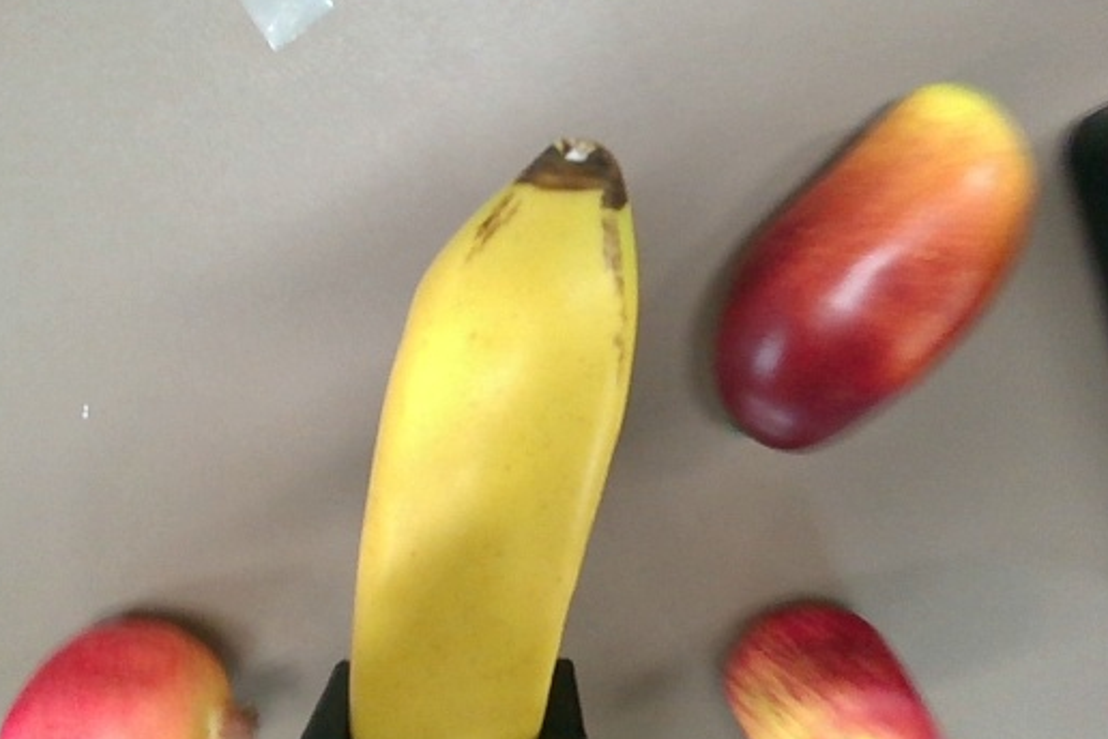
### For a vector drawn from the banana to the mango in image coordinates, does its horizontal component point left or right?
Right

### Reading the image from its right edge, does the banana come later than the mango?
Yes

